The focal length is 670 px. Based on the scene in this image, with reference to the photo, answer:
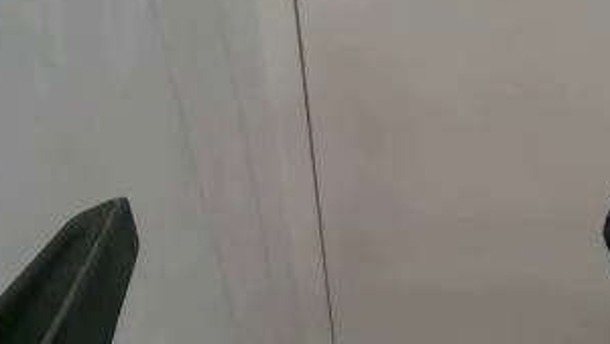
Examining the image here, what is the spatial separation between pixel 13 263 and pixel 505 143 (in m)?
0.510

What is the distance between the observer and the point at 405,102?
2.177 ft

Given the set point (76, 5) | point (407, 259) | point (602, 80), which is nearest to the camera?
point (76, 5)

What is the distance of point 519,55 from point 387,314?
38.9cm

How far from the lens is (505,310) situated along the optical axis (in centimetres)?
82.1

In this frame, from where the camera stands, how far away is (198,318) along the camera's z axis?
1.625 feet

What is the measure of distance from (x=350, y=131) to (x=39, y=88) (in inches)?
16.46

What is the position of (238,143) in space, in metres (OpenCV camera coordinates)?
(-0.056, -0.023, 0.576)

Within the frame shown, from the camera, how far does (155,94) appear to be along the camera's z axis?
1.386 ft

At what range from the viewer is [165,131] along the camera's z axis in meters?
0.435

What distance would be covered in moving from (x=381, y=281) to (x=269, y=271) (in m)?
0.193

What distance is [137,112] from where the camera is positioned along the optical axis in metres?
0.399

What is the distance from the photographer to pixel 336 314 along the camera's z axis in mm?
872

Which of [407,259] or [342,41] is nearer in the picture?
[342,41]

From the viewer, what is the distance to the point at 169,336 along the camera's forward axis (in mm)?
447

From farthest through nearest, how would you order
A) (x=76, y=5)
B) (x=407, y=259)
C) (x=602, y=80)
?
(x=407, y=259) → (x=602, y=80) → (x=76, y=5)

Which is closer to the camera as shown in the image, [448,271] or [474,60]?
[474,60]

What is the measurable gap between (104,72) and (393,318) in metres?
0.598

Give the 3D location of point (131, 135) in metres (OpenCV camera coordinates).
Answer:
(-0.100, -0.020, 0.393)

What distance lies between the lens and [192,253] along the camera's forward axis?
48.4 centimetres

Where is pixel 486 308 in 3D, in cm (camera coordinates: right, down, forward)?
(23.0, 17.2, 82.3)

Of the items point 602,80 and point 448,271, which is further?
point 448,271

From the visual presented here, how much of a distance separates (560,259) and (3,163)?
0.639 meters
